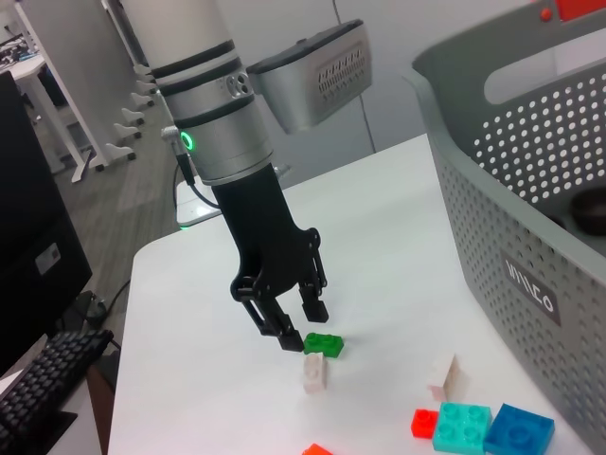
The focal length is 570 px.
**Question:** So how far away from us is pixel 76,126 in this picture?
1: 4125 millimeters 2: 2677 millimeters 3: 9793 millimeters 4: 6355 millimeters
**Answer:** 1

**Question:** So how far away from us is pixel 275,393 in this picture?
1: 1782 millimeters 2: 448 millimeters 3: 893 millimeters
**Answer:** 2

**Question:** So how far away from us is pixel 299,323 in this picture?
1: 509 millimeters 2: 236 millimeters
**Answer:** 1

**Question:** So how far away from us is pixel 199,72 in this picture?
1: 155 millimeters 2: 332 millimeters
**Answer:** 2

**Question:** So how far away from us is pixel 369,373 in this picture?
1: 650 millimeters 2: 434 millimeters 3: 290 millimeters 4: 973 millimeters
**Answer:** 2

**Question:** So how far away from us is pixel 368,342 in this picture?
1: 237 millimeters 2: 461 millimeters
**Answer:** 2

